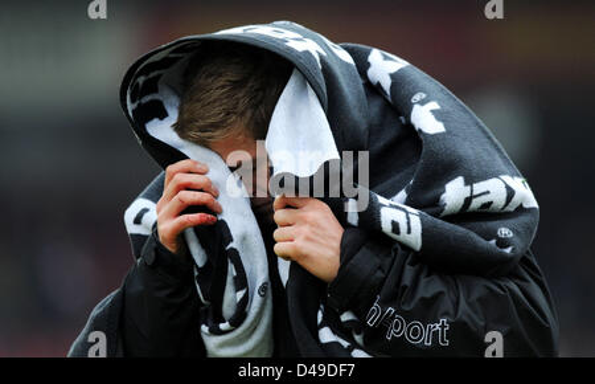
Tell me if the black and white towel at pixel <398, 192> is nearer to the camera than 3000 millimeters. Yep.
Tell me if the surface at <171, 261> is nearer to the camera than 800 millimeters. Nope.
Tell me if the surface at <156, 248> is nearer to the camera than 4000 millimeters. Yep.
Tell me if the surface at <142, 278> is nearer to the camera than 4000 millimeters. Yep.
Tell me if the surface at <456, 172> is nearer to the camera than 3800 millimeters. Yep.
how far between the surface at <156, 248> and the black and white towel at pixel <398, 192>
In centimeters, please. About 30.9 centimeters.
